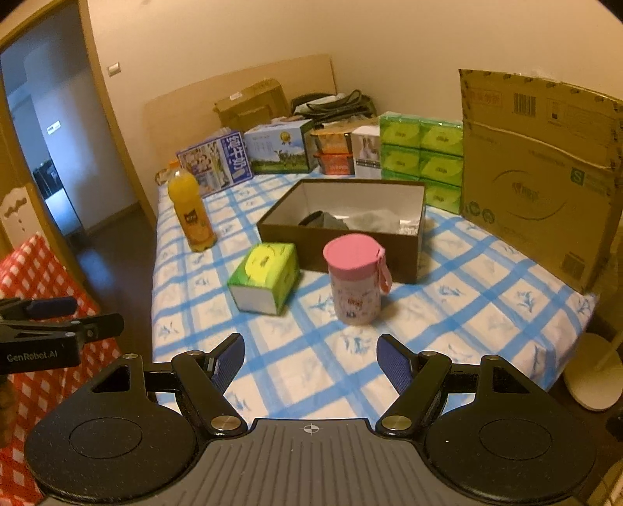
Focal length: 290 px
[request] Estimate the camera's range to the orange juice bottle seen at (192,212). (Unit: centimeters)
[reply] Looks like 74.4cm.
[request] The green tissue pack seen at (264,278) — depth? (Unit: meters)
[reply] It's roughly 0.532m from the lens.
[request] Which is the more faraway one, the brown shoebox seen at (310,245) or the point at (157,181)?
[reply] The point at (157,181) is the farther one.
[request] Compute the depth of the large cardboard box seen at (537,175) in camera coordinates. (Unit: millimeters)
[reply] It's roughly 429mm from the lens.
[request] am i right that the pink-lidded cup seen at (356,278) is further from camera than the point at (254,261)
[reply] No
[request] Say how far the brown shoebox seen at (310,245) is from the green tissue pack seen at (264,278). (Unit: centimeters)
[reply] I'd say 12.4cm.
